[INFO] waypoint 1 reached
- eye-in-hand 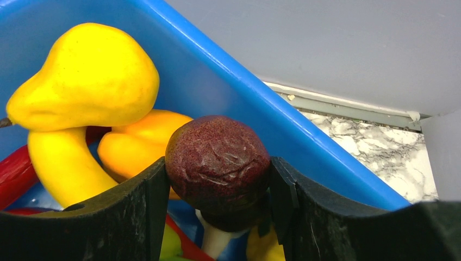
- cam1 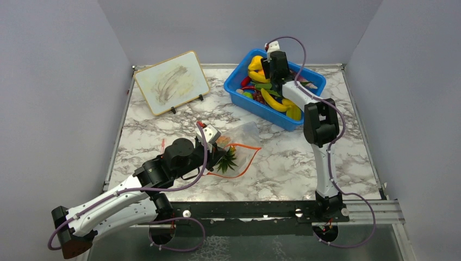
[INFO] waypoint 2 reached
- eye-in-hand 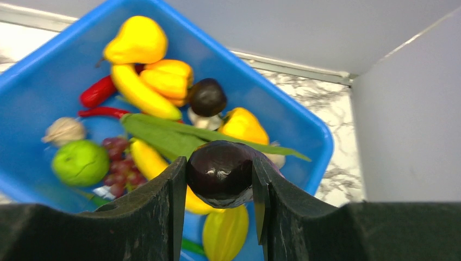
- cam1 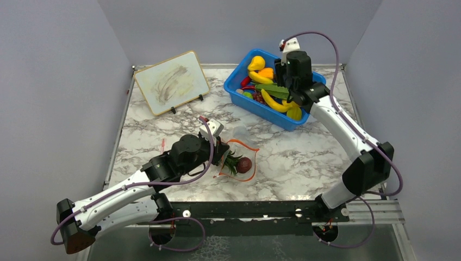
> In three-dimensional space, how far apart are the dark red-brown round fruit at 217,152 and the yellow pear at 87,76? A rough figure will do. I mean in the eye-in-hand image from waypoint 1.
Around 9cm, point to point.
